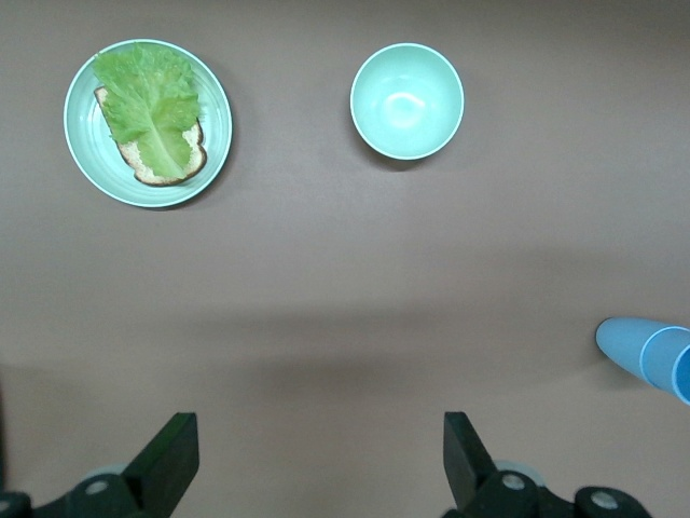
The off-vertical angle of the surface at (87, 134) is 67°.
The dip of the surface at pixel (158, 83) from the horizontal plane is 9°.
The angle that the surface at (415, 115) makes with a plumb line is 81°.
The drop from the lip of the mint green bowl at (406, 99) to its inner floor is 4.0 cm.
